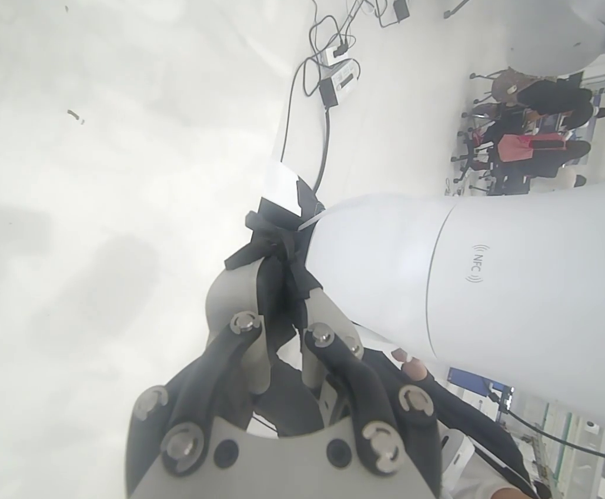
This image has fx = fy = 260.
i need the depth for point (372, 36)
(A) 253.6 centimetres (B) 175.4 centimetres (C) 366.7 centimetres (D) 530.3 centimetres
B
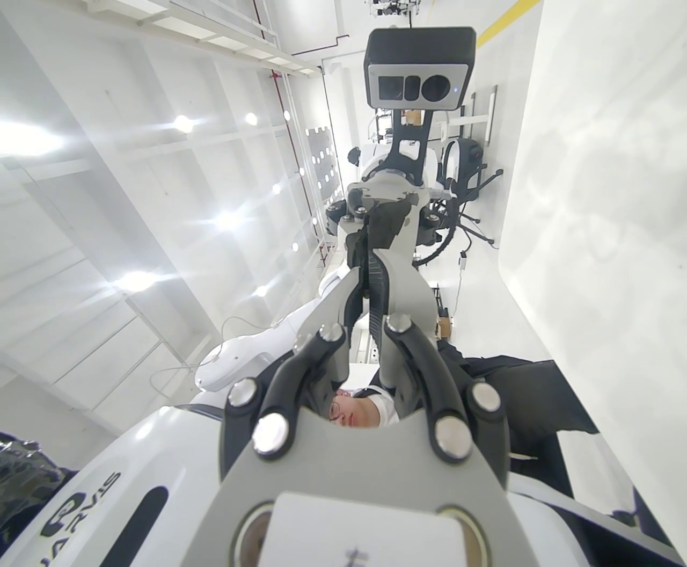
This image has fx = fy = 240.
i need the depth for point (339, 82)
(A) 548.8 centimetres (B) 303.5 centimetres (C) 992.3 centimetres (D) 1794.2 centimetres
A
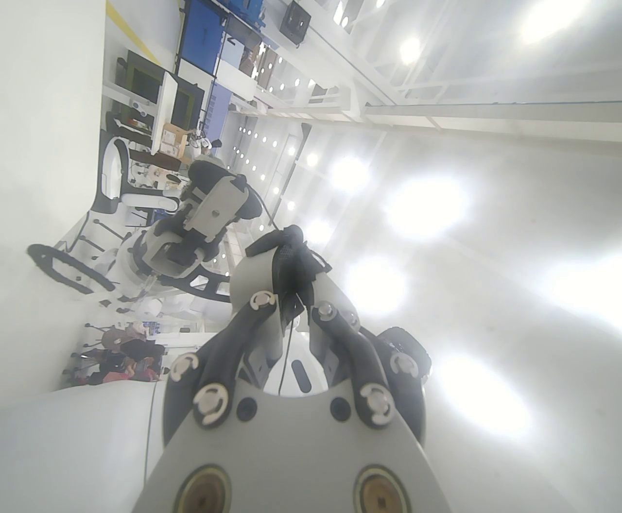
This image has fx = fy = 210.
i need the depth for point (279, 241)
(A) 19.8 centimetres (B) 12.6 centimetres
B
